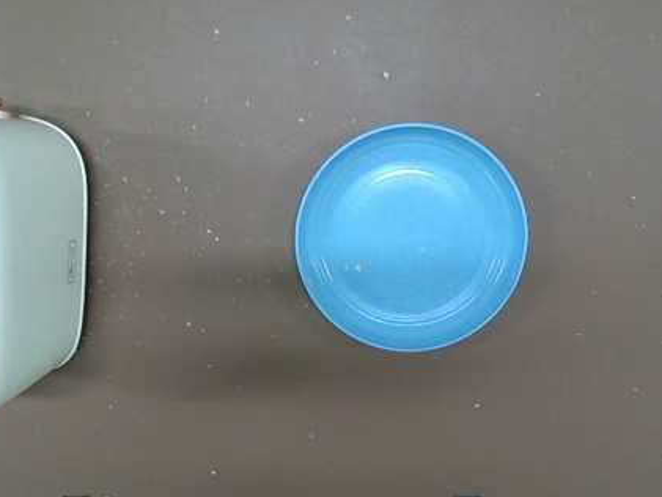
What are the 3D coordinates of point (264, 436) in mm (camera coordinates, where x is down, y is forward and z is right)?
(184, 585, -65)

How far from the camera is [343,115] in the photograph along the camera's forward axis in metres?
0.535

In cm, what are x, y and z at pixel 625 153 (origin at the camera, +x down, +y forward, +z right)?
(-8.2, 53.7, 25.4)

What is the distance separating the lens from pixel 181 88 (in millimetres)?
533

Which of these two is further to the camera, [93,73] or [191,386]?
[191,386]

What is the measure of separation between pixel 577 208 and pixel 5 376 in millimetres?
487

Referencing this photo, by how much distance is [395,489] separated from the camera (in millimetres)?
592

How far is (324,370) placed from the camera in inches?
22.57

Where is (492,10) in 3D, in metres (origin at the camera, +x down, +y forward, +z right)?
(-0.198, 0.521, 0.135)

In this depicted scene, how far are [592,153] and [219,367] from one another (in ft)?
1.272

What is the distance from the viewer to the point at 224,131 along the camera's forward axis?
1.767 feet

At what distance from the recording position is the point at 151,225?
0.553 m

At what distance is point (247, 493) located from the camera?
59.5cm

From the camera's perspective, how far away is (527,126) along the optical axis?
53.5 cm

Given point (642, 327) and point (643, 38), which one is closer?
point (643, 38)

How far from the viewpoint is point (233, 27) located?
1.721ft

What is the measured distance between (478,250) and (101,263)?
13.53 inches

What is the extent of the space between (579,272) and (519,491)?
0.731 feet

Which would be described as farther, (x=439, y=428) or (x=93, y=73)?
(x=439, y=428)

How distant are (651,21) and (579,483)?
0.424 m

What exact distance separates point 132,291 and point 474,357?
325 mm
